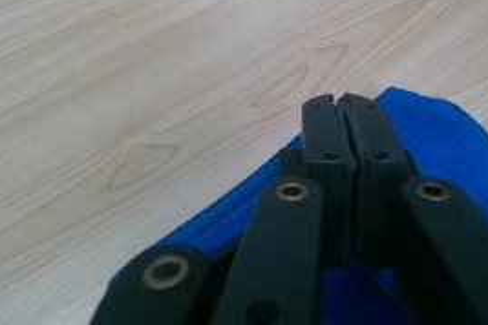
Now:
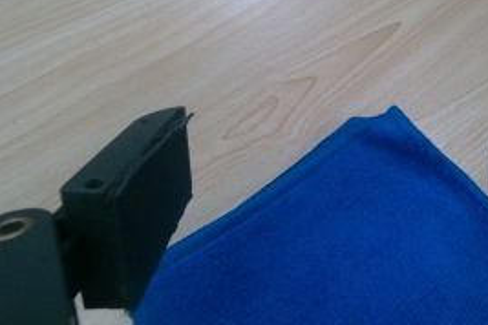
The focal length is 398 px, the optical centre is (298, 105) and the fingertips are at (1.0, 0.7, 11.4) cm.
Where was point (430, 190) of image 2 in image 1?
[484, 159]
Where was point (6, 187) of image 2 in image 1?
[21, 149]
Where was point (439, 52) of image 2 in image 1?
[476, 23]
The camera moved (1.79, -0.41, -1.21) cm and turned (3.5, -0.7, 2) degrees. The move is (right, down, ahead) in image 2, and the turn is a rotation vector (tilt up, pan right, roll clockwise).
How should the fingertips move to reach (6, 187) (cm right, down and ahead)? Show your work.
Match in image 1: (21, 149)
Lens distortion: small
Corrected for the turn = (21, 149) rotated by (-3.5, 0.7, -2) degrees = (28, 183)
Disparity in x = 28 − 6 = 22 px
Pixels from centre = 28 − 298 = -270 px
Depth = (focal length × move right − pixels from centre × move ahead) / disparity = (398 × 1.79 − (-270) × (-1.21)) / 22 = (712.42 − 326.7) / 22 = 385.72 / 22 = 17.5 cm
Right of the camera ≈ -13.0 cm
Down from the camera ≈ 3.6 cm
From the fingertips = (right, down, depth) − fingertips = (-13.0, 3.6, 17.5) − (1.0, 0.7, 11.4) = (-14.0, 2.9, 6.1) cm
Would the fingertips close on that exact spot? no
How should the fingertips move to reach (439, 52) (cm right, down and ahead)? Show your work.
Match in image 1: (476, 23)
Lens distortion: small
Corrected for the turn = (476, 23) rotated by (-3.5, 0.7, -2) degrees = (477, 41)
Disparity in x = 477 − 439 = 38 px
Pixels from centre = 477 − 298 = 179 px
Depth = (focal length × move right − pixels from centre × move ahead) / disparity = (398 × 1.79 − 179 × (-1.21)) / 38 = (712.42 − (-216.59)) / 38 = 929.01 / 38 = 24.4 cm
Right of the camera = (x − centre x) × depth / focal length = (439 − 298) × 24.4 / 398 = 8.6 cm
Down from the camera = (y − centre y) × depth / focal length = (52 − 105) × 24.4 / 398 = -3.2 cm
From the fingertips = (right, down, depth) − fingertips = (8.6, -3.2, 24.4) − (1.0, 0.7, 11.4) = (7.6, -3.9, 13.0) cm
Would the fingertips close on that exact spot? no
